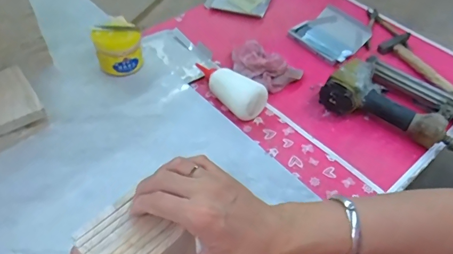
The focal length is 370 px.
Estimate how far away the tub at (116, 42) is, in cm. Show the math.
Edge pixels: (118, 16), (118, 76)
Real span ≈ 10.4 cm
Span in pixels = 76 − 16 = 60 px
Distance = focal length × real span ÷ span in pixels = 370 × 10.4 ÷ 60 = 64.1 cm
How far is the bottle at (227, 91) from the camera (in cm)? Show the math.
Edge pixels: (195, 64), (268, 98)
Real span ≈ 13.7 cm
Span in pixels = √((268 − 195)² + (98 − 64)²) = 81 px
Distance = focal length × real span ÷ span in pixels = 370 × 13.7 ÷ 81 = 62.6 cm
